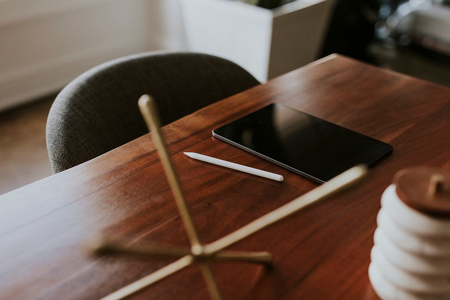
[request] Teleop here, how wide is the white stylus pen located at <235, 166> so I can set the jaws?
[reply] Roughly 8 millimetres
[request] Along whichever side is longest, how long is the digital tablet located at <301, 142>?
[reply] Roughly 276 millimetres
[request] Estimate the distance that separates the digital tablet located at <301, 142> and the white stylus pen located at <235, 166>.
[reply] Roughly 129 millimetres
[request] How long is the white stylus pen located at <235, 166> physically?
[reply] Roughly 149 millimetres
